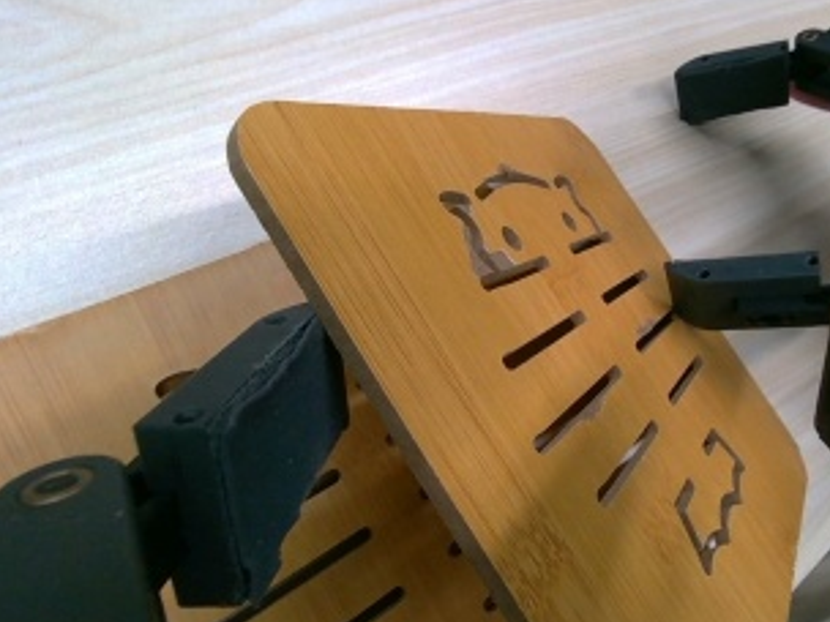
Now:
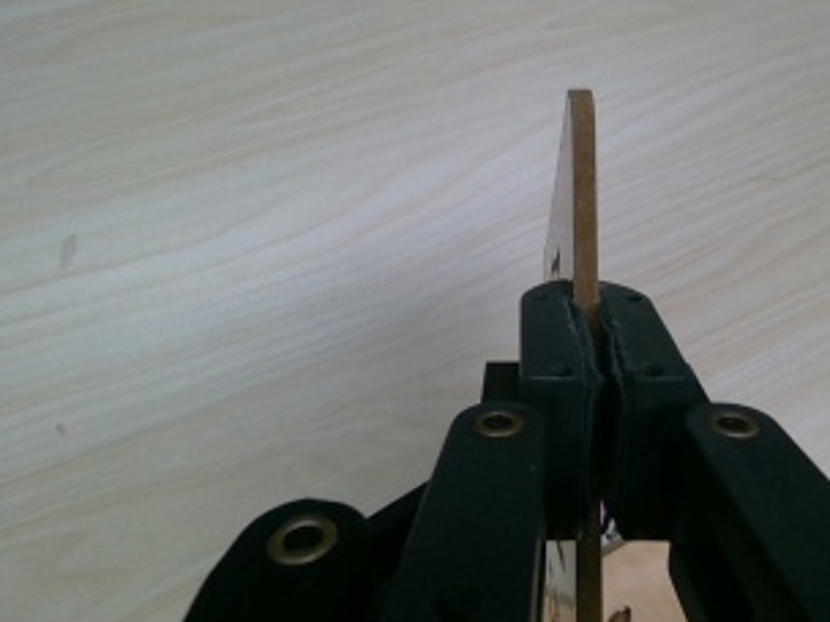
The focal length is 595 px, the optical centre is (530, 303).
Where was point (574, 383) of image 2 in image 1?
on the gripper
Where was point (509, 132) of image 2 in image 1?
out of view
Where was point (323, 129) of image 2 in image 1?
out of view
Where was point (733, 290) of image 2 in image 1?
out of view
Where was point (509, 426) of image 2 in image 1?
on the gripper
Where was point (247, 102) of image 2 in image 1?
out of view
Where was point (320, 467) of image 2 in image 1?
out of view
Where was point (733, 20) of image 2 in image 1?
out of view
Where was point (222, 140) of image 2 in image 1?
out of view
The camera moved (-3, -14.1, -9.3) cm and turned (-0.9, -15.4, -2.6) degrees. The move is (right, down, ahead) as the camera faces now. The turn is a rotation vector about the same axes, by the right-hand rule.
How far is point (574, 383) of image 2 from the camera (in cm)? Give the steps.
In image 1: it moves with the camera, so can't triangulate
Depth by eye ≈ 8.2 cm
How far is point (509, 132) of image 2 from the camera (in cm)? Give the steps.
In image 1: out of view, so can't triangulate
Depth by eye ≈ 32.6 cm
